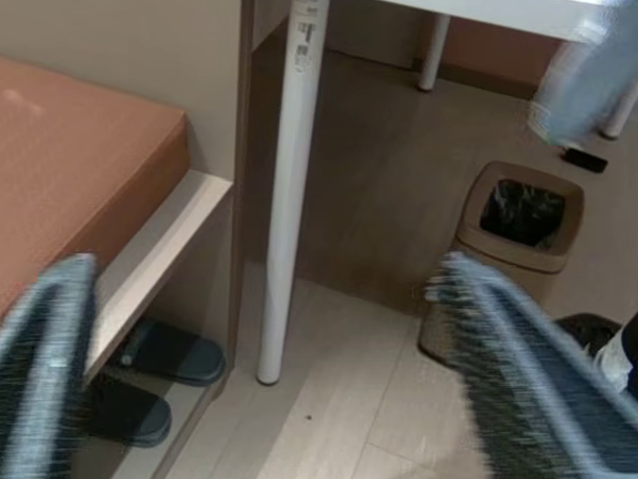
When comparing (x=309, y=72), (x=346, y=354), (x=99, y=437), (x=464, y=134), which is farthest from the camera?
(x=464, y=134)

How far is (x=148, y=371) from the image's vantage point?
1003 mm

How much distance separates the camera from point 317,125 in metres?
1.639

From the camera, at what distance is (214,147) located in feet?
2.729

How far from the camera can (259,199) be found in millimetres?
992

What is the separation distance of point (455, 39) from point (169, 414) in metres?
1.308

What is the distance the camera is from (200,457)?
976 millimetres

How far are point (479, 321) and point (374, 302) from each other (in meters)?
1.164

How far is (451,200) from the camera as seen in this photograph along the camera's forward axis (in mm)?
1552

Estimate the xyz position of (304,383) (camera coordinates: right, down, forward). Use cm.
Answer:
(-2.7, 23.2, 111.6)

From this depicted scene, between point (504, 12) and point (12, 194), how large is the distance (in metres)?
0.473

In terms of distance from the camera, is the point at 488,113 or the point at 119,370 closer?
the point at 119,370

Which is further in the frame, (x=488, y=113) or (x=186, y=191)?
(x=488, y=113)

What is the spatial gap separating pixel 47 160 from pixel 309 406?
58.8 cm

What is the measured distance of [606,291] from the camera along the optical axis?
1383 millimetres

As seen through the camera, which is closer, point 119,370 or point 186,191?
point 186,191

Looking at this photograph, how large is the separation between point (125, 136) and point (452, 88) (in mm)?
1294

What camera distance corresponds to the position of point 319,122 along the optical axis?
65.14 inches

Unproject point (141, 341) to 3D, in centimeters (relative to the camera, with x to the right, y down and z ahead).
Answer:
(-27.2, 15.6, 103.0)

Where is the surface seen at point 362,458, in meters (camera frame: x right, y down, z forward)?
(0.064, 0.330, 1.046)

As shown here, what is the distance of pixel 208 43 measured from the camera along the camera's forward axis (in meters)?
0.754

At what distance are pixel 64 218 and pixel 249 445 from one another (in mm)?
518

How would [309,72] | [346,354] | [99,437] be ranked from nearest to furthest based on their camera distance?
[309,72] < [99,437] < [346,354]
